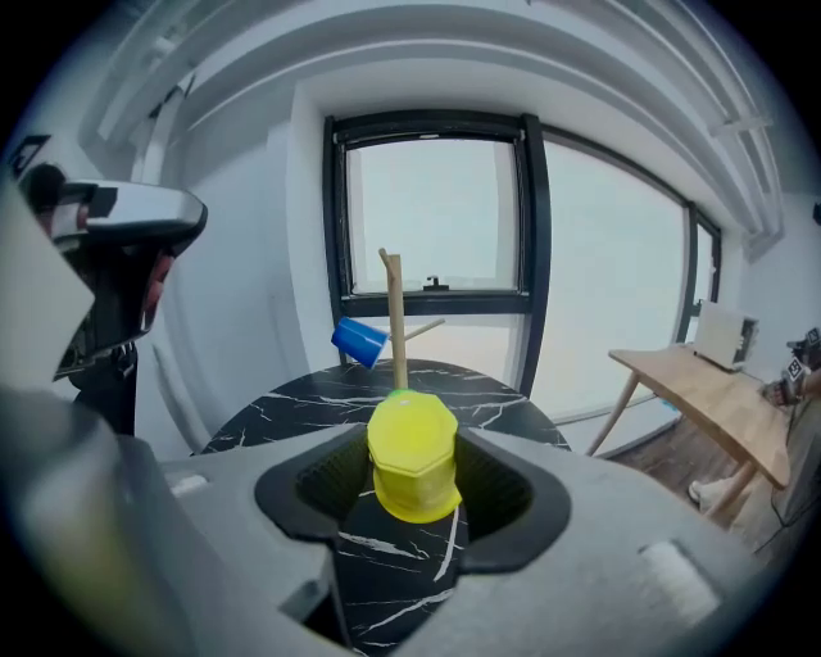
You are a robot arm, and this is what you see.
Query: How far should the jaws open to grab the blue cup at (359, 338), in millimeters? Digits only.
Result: 52
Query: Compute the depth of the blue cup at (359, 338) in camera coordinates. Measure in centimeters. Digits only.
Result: 28
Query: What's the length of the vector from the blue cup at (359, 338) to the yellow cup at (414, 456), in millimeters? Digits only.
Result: 209
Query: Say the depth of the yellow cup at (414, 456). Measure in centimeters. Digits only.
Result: 9
